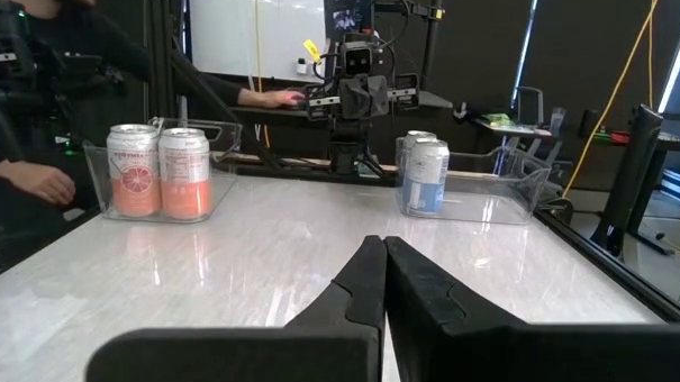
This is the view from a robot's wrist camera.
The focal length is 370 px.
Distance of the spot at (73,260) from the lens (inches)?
Estimated at 16.6 in.
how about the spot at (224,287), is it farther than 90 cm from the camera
No
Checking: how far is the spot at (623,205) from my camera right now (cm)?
The depth is 244.8 cm.
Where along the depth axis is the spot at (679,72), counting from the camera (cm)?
Maybe 287.8 cm.
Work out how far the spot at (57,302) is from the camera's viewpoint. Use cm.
It's 34.9 cm away.
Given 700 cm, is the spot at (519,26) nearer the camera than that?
Yes
